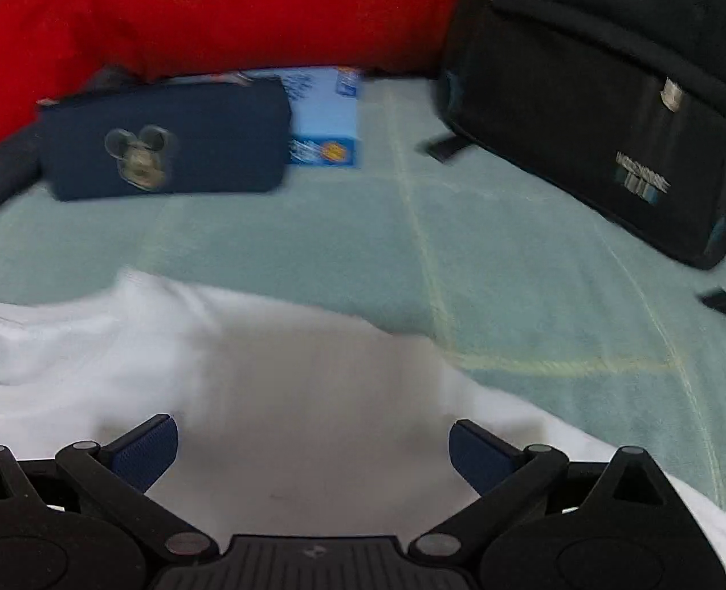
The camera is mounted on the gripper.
Input: Is there a black backpack in view? Write 1 for yes and 0 for no.
Output: 1
Input: Estimate the true distance between the point at <582, 351> and the point at <121, 37>. Reply in plain English.
Output: Taking depth into account, the point at <582, 351> and the point at <121, 37> are 458 mm apart.
Input: How much is the distance from the point at <414, 486> to the point at <554, 32>? Reply in plain English.
Output: distance from the point at <414, 486> to the point at <554, 32> is roughly 320 mm
Input: Where in the image do you see a blue box, and how far from the camera (in millimetres)?
Output: <325, 119>, 298 mm
